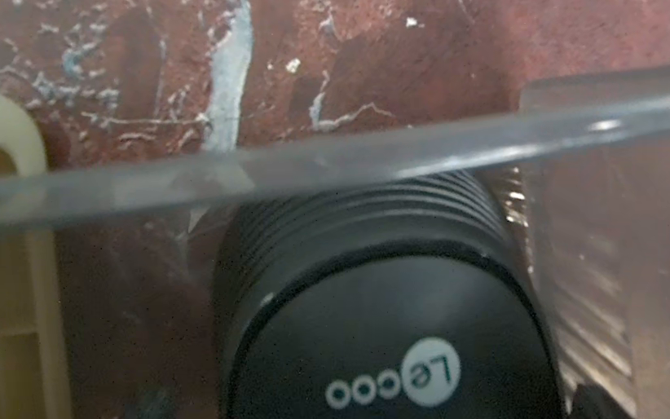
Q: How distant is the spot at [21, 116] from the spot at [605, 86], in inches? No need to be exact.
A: A string stretched from the spot at [605, 86] to the spot at [21, 116] would measure 5 inches.
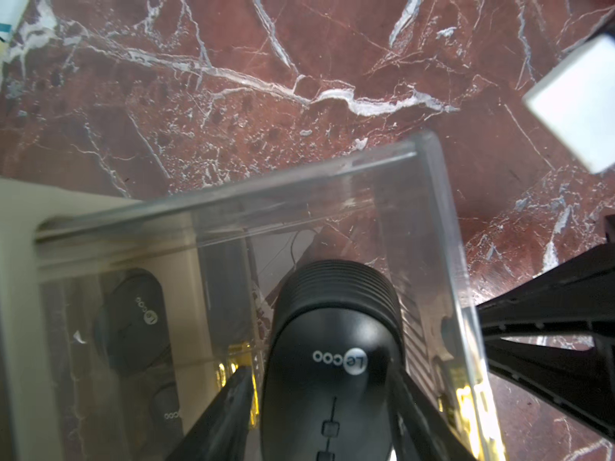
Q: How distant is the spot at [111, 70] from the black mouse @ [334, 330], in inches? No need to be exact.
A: A string stretched from the black mouse @ [334, 330] to the spot at [111, 70] would measure 12 inches.
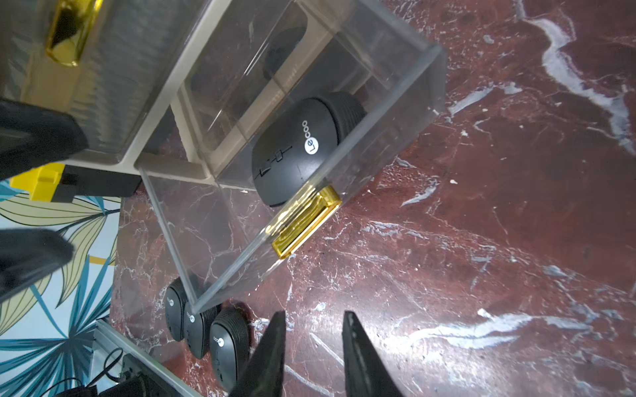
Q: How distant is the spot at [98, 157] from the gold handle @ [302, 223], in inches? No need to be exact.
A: A string stretched from the gold handle @ [302, 223] to the spot at [98, 157] would measure 6 inches.
